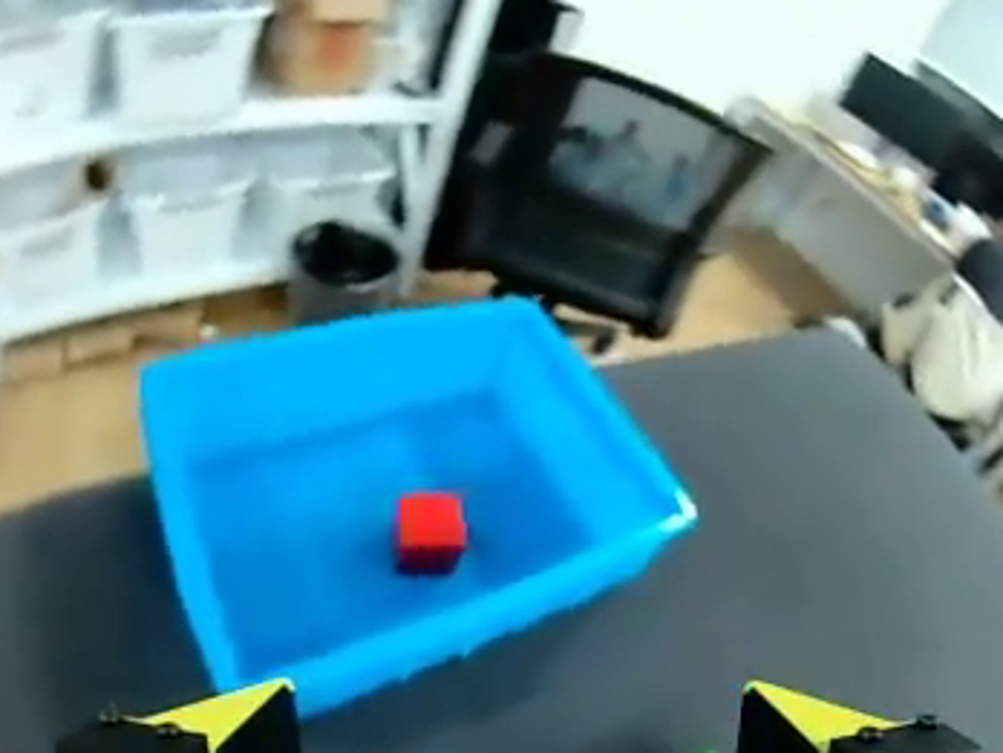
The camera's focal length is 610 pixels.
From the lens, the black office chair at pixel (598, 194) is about one thousand thirty-seven millimetres away.
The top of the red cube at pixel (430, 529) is thirty-four millimetres above the table.
